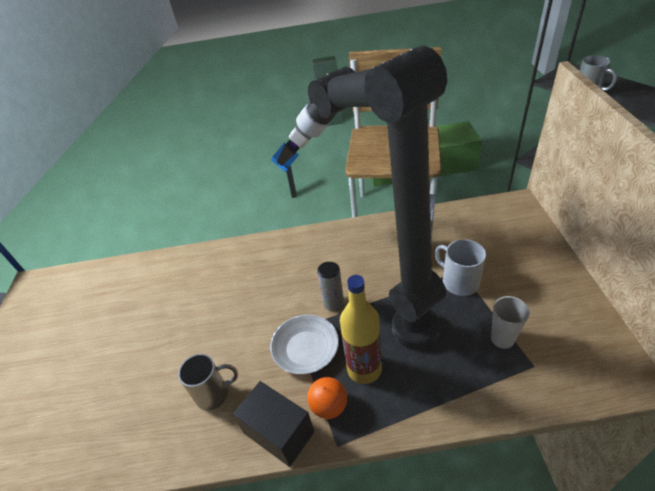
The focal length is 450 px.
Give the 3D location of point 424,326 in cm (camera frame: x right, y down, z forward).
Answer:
(21.4, 17.8, 100.0)

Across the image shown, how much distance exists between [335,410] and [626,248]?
0.705 meters

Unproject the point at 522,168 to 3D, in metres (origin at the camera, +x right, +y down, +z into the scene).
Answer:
(1.166, -0.457, 2.709)

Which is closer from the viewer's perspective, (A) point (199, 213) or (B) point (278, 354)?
(B) point (278, 354)

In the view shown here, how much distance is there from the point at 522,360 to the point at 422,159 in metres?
0.537

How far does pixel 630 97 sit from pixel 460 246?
80.3 centimetres

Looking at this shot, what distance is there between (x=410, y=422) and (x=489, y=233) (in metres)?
0.588

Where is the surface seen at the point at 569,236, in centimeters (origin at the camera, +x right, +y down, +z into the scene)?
(63.3, -2.3, 118.7)

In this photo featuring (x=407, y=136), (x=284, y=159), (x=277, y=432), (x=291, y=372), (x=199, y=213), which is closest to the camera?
(x=407, y=136)

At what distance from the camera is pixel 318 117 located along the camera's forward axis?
1.011 meters

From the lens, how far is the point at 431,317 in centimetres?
104.1

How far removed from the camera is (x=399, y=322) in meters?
1.039

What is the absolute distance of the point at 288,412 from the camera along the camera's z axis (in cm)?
85.8

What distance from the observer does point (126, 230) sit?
270.9 centimetres

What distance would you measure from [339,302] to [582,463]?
35.07 inches

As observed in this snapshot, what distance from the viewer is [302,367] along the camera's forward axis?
101.4 centimetres

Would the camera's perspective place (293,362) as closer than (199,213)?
Yes

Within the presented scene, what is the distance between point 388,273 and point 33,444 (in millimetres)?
891

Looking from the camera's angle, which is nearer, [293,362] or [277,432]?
[277,432]

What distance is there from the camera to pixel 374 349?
90.0cm

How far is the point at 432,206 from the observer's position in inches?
43.52

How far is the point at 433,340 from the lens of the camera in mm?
1013

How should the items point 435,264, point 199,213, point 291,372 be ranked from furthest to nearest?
point 199,213
point 435,264
point 291,372
